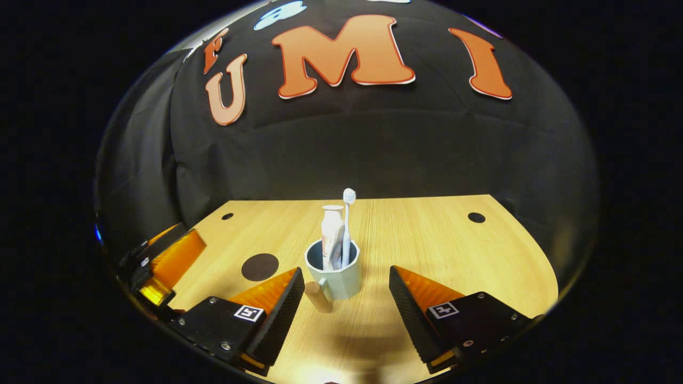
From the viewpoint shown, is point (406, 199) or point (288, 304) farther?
point (406, 199)

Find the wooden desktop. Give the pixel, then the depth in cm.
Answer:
[427, 240], 31.8 cm

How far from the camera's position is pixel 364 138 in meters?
0.41

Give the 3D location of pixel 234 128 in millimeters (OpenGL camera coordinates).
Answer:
(-392, 282, -476)

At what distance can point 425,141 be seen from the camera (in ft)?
1.24

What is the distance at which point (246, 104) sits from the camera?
0.41m

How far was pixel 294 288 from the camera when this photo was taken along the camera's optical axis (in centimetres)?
11.2

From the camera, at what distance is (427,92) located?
29.3 cm

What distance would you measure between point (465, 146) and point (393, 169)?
0.22 m

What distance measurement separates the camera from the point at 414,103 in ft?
1.06

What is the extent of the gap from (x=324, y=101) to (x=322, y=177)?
0.850ft

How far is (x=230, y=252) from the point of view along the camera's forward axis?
34.8cm

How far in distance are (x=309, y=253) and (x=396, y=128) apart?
367 mm

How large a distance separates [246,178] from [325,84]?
486mm

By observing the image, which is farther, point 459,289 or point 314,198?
point 314,198

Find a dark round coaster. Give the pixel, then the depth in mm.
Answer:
(260, 266), 303 mm

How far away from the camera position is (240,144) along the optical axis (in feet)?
1.69

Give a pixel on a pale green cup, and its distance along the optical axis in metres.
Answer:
(341, 278), 0.190 metres

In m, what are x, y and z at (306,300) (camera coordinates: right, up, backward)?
(-0.061, -0.193, -0.227)

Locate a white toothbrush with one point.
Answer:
[347,224]

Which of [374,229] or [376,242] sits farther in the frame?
[374,229]

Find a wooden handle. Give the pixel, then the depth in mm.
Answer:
(319, 296), 161 mm
